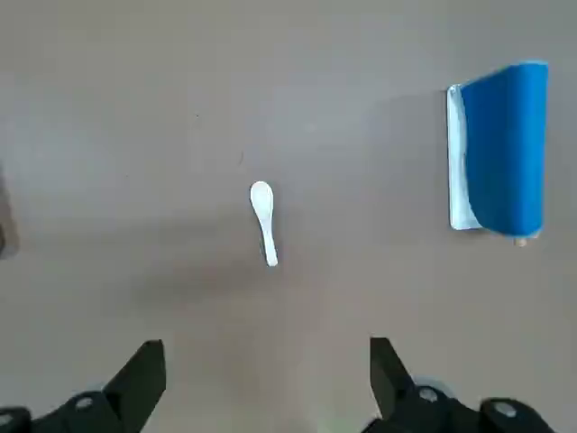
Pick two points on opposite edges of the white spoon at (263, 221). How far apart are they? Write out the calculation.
True span ≈ 13.3 cm
Edge pixels: (260, 181), (266, 258)
Span in the image = √((266 − 260)² + (258 − 181)²) = 77 px
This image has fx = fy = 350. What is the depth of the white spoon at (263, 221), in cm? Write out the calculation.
Distance = focal length × true span ÷ span in the image = 350 × 13.3 ÷ 77 = 60.5 cm
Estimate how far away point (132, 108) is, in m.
0.560
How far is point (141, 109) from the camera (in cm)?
56.0
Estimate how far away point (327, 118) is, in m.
0.568
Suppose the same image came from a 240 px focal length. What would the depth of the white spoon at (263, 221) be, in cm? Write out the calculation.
Distance = focal length × true span ÷ span in the image = 240 × 13.3 ÷ 77 = 41.5 cm
